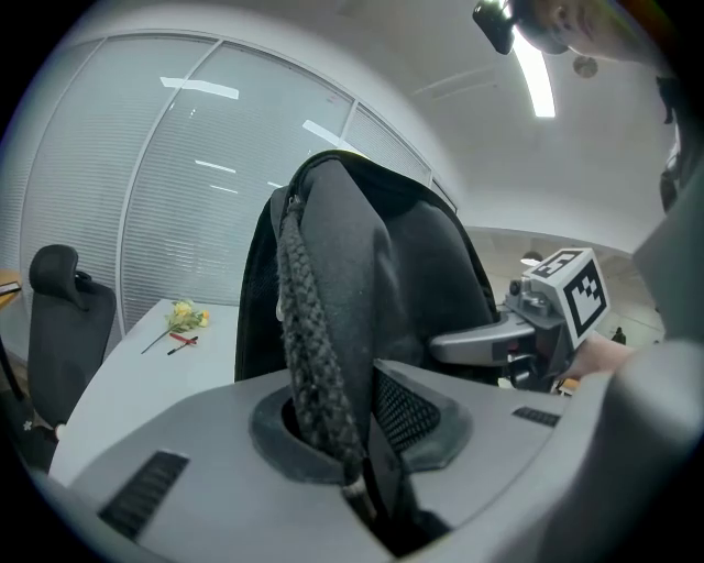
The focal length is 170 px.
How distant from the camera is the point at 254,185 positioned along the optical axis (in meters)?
0.738

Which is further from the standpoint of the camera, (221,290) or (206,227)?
(221,290)

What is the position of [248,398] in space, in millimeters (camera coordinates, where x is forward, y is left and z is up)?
(55, 45, -51)

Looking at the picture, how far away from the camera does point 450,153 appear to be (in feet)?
5.627

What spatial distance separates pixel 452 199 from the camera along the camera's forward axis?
1.976 m

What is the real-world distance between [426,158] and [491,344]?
203.8 centimetres

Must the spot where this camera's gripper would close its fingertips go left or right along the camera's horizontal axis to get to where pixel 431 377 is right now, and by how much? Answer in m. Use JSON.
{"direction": "right", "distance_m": 0.033}

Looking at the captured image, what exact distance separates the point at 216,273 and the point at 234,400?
0.959m

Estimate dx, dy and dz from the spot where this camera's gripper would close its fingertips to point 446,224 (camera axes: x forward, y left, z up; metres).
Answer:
(0.050, -0.091, 0.113)

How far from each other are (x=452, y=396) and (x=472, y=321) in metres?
0.123

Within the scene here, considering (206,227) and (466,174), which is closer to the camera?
(206,227)

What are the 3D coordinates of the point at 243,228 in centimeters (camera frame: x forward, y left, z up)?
(76.5, 58.0, 27.7)

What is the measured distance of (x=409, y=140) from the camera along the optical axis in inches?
50.49

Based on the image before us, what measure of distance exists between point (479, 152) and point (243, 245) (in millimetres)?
3272

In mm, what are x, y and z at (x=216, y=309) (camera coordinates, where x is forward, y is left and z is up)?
(700, 700, -149)

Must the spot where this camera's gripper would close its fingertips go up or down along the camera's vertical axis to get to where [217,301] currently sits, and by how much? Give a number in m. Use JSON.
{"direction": "down", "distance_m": 0.064}

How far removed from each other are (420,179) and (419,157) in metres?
0.229

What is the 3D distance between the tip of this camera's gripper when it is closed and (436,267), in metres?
0.109

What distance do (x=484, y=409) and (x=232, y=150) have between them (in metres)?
1.142

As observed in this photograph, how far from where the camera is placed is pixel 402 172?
1.343 meters

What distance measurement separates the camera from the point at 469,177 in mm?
2135

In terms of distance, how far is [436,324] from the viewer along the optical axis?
14.8 cm

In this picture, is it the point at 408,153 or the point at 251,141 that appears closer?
the point at 251,141

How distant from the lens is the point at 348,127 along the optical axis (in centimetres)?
93.8

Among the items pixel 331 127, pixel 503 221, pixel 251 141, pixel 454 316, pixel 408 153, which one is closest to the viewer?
pixel 454 316

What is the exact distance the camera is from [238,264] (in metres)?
0.791

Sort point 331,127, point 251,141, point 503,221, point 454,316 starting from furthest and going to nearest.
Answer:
point 503,221 → point 331,127 → point 251,141 → point 454,316
